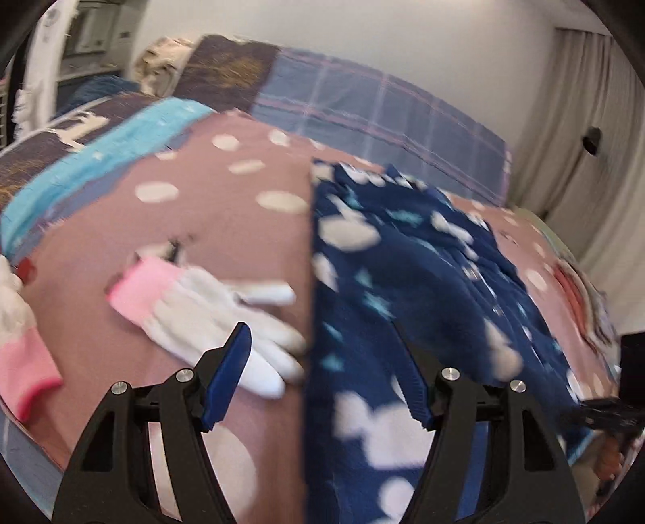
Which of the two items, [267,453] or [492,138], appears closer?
[267,453]

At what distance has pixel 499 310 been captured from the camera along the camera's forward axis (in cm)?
23.6

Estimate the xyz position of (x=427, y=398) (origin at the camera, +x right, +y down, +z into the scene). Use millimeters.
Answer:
(35, 44, 66)

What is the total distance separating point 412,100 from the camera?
1.009 meters

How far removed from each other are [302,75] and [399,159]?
0.621m

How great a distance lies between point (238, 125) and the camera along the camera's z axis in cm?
61.2

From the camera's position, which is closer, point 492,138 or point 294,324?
point 294,324

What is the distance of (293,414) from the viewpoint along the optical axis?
0.444ft

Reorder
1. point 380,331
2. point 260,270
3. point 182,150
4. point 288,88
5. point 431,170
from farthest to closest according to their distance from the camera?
point 431,170 → point 288,88 → point 182,150 → point 260,270 → point 380,331

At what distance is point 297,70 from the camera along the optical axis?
3.053ft

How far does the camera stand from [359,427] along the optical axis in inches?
4.57

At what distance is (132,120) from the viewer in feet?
1.327

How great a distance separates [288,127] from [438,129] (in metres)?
0.772

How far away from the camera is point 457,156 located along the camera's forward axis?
3.585ft

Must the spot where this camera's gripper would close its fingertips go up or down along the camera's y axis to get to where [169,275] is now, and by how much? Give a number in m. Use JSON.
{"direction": "up", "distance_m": 0.024}

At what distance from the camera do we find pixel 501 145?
111.8 cm

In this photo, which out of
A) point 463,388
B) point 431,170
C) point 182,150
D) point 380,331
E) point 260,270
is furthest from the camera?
point 431,170

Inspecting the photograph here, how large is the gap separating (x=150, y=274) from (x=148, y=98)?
74.8cm

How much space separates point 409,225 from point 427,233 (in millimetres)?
30

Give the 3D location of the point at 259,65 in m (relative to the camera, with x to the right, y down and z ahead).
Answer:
(-0.291, -0.950, 0.890)

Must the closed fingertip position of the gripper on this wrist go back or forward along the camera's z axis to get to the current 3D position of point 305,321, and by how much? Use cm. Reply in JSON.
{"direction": "forward", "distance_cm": 6.3}

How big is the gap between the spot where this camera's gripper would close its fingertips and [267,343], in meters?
0.045

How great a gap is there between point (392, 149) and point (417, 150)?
143mm

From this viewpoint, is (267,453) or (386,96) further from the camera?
(386,96)

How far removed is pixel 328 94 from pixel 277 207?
0.963m

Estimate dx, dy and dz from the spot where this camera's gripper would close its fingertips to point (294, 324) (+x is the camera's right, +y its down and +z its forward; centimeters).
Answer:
(-1.9, 1.3, 5.7)

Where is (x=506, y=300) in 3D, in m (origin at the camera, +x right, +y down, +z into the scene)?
(0.279, 0.057, 0.290)
